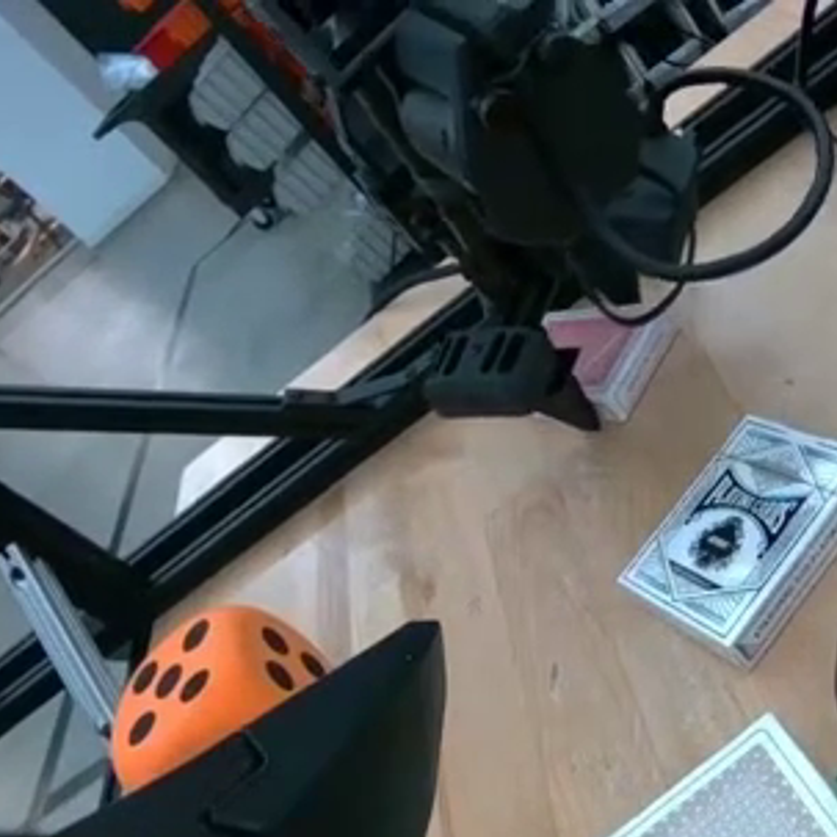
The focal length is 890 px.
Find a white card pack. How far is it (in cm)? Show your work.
Pixel: (725, 570)
Edge pixels: (683, 627), (823, 438)
Span in the image = sqrt((823 - 683)**2 + (627 - 438)**2) = 235 px
True span ~ 9.1 cm
Distance from the camera = focal length * true span / span in the image = 890 * 9.1 / 235 = 34.5 cm
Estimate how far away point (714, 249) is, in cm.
49.7
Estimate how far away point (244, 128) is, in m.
2.354
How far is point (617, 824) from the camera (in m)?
0.316
